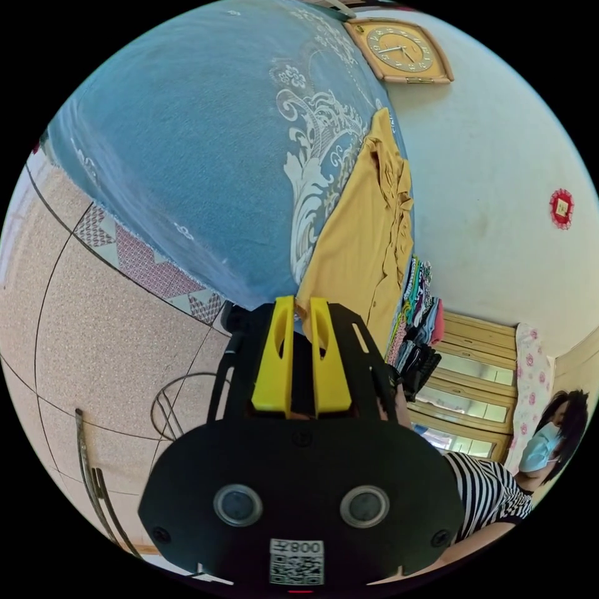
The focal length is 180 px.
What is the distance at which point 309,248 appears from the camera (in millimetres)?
183

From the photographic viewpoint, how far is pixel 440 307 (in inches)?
49.09

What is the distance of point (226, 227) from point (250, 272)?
0.049 metres

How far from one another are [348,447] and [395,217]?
0.639m

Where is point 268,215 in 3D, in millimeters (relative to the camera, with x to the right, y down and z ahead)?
(-26, -69, 134)

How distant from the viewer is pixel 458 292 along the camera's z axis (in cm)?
125.7

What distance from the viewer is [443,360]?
1361 millimetres

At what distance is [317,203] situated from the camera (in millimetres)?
175

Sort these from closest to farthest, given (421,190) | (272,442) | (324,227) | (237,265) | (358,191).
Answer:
(272,442) → (237,265) → (324,227) → (358,191) → (421,190)

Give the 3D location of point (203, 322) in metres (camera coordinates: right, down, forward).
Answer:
(-0.375, 0.088, 0.626)

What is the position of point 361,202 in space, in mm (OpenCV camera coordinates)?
(106, -168, 267)

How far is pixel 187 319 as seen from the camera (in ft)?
1.856

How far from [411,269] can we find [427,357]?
0.671 metres

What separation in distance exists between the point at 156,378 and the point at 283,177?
2.440ft

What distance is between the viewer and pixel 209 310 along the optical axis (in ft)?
2.090

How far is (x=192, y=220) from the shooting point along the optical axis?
111mm

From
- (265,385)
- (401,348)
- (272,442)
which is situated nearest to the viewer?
(272,442)

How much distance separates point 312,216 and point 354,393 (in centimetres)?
16.7

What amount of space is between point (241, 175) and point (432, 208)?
1211 mm

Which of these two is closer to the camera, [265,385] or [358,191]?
[265,385]

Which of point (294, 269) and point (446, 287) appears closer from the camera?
point (294, 269)

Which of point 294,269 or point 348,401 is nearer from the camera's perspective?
point 348,401

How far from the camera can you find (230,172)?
100 mm
